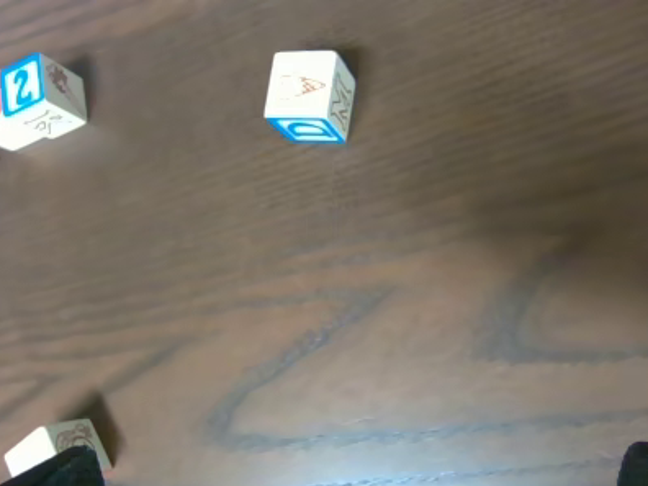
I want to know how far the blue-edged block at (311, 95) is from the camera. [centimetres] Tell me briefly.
The blue-edged block at (311, 95) is at a depth of 22.7cm.
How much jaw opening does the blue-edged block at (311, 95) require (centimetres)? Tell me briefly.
The breadth of the blue-edged block at (311, 95) is about 3.9cm.
